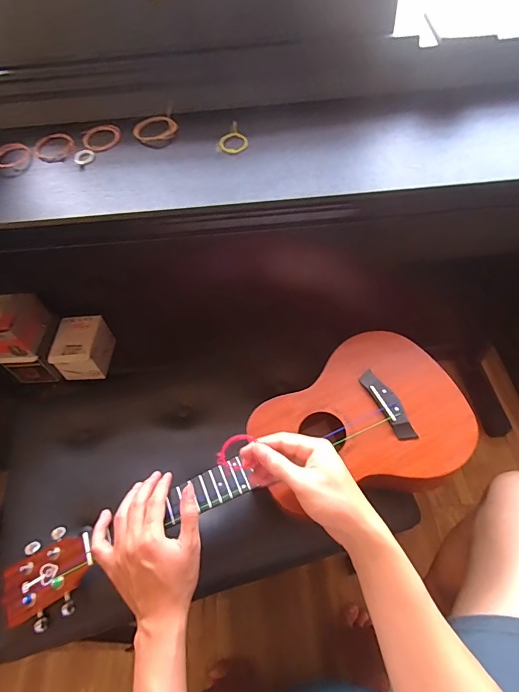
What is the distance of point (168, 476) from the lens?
49.9 cm

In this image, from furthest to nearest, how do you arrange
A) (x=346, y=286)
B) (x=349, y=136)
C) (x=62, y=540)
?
(x=346, y=286)
(x=349, y=136)
(x=62, y=540)

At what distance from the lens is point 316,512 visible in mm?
382

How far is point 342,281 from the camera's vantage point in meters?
1.32

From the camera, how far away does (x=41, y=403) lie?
1206 mm

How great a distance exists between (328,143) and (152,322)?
2.868 ft

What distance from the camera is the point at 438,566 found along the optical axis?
2.057ft

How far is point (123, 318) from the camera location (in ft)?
4.14

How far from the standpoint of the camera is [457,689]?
329 millimetres

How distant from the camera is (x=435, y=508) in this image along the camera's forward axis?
3.342 feet

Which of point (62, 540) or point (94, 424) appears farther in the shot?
point (94, 424)

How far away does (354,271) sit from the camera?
1.31m

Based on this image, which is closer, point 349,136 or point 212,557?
point 212,557

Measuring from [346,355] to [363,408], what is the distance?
80 millimetres

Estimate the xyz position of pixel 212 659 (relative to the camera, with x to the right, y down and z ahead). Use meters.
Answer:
(-0.102, 0.676, 0.862)

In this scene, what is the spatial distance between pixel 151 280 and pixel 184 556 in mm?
968

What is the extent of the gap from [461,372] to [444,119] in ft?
2.87

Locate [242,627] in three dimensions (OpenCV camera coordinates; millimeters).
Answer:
(-37, 623, 883)

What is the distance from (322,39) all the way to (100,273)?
0.85 meters

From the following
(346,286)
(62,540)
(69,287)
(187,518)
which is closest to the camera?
(187,518)

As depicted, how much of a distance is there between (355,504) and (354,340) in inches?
9.62

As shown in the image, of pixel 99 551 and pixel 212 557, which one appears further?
pixel 212 557

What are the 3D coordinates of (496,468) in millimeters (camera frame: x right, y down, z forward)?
(629, 326, 1060)
